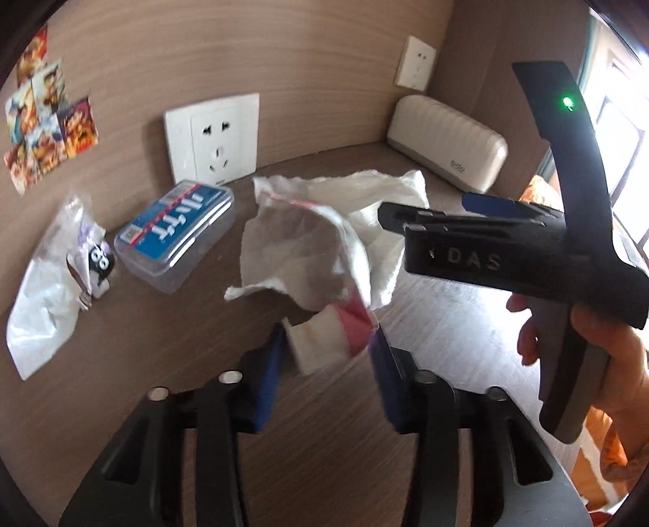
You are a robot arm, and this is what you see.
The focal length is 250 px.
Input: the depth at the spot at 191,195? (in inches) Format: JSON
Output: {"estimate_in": 6}
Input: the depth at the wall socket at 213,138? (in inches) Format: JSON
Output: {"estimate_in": 7}
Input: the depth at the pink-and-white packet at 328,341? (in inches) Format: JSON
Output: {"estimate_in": 4}
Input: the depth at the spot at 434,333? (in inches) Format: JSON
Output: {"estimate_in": 6}
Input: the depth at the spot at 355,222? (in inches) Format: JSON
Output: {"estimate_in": 7}
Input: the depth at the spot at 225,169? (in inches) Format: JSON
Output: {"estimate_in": 8}
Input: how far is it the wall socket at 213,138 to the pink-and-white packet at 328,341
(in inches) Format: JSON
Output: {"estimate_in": 7}
